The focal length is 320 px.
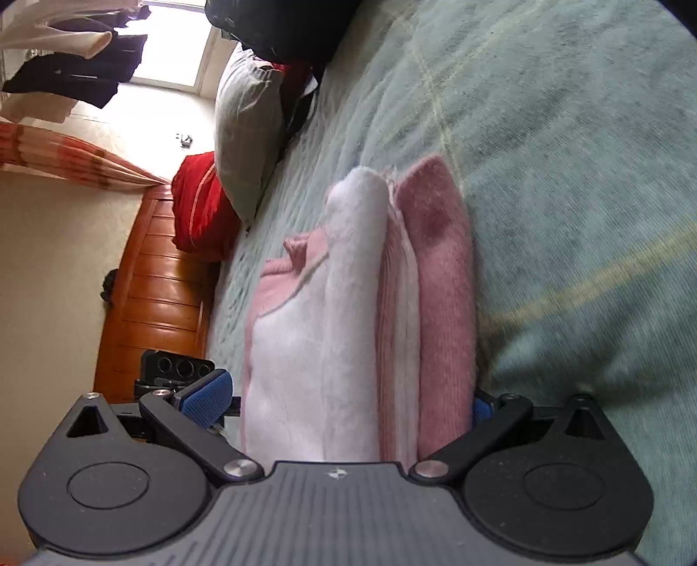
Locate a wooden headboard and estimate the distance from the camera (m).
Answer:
(148, 305), 1.397 m

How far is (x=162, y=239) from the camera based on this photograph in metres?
1.550

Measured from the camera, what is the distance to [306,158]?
0.441 metres

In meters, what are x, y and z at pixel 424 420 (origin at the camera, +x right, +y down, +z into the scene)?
(0.033, 0.047, 0.116)

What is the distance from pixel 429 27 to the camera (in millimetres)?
184

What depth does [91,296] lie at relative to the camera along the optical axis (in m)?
1.322

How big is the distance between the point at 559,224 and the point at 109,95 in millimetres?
1970

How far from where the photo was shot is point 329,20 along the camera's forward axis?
386mm

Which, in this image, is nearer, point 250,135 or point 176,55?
point 250,135

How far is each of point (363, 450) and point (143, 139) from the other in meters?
2.483

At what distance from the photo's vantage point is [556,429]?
0.064 m

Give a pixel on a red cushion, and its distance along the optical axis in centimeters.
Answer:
(201,205), 120.5 centimeters

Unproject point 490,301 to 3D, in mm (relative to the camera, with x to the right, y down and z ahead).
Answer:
(61, 1, 119)

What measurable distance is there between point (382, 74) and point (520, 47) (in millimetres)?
169

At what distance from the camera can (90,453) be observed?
4.6 centimetres

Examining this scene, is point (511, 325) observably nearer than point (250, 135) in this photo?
Yes

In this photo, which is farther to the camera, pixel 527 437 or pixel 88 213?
pixel 88 213

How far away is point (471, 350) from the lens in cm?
11.4

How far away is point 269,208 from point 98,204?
1580 mm

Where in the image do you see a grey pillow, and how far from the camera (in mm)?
(248, 131), 649 mm
